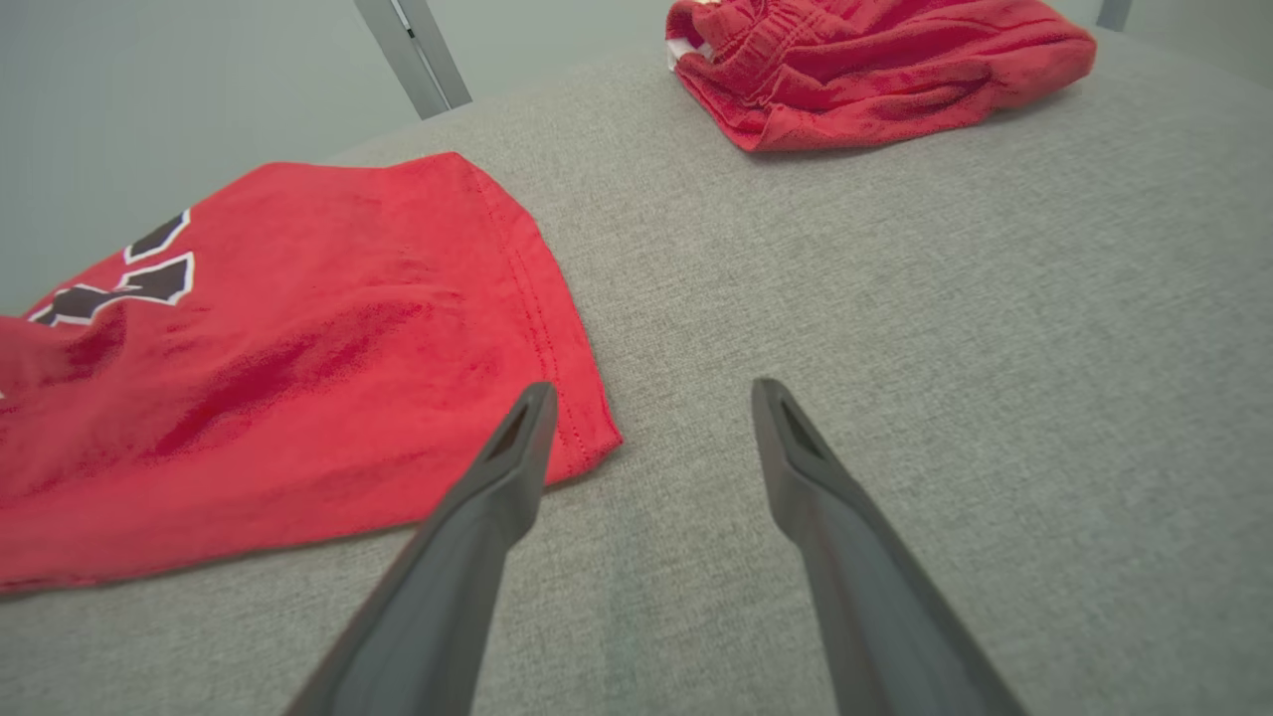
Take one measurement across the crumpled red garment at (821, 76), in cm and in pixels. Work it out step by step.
Real size ≈ 18.4 cm
Edge pixels: (677, 76), (1085, 76)
Size in the image = 1085 - 677 = 408 px
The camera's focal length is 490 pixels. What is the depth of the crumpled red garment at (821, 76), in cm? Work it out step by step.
Depth = focal length * real size / size in the image = 490 * 18.4 / 408 = 22.1 cm
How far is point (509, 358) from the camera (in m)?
0.163
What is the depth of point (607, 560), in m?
0.128
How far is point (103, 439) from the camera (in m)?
0.150
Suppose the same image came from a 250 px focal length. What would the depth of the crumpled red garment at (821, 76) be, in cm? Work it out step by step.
Depth = focal length * real size / size in the image = 250 * 18.4 / 408 = 11.3 cm
